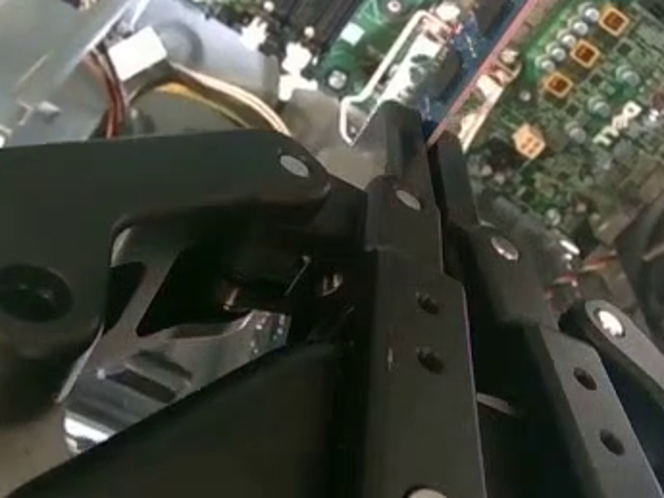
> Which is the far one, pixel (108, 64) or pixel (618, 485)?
pixel (108, 64)
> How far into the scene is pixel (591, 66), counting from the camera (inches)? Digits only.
13.1
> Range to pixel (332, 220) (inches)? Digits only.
4.3
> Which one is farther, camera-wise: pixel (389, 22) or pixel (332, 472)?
pixel (389, 22)
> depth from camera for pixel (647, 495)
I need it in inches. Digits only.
3.0
